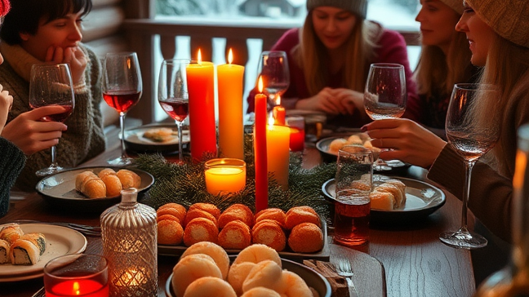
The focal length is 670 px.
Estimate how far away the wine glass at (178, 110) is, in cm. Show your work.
Endpoints: (183, 59), (180, 162)
Physical span ≈ 25.8 cm
Span in pixels = sqrt((183 - 180)^2 + (162 - 59)^2) = 103 px
Depth = focal length * physical span / span in pixels = 670 * 25.8 / 103 = 167.8 cm
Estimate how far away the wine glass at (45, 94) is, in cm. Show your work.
Endpoints: (51, 63), (51, 175)
Physical span ≈ 27.7 cm
Span in pixels = 175 - 63 = 112 px
Depth = focal length * physical span / span in pixels = 670 * 27.7 / 112 = 165.7 cm
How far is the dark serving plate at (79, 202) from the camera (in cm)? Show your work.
Endpoints: (35, 185), (151, 185)
Physical span ≈ 26.6 cm
Span in pixels = 151 - 35 = 116 px
Depth = focal length * physical span / span in pixels = 670 * 26.6 / 116 = 153.6 cm
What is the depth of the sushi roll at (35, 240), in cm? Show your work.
Endpoints: (23, 234), (44, 252)
Physical span ≈ 5.1 cm
Span in pixels = sqrt((44 - 23)^2 + (252 - 234)^2) = 28 px
Depth = focal length * physical span / span in pixels = 670 * 5.1 / 28 = 122.0 cm
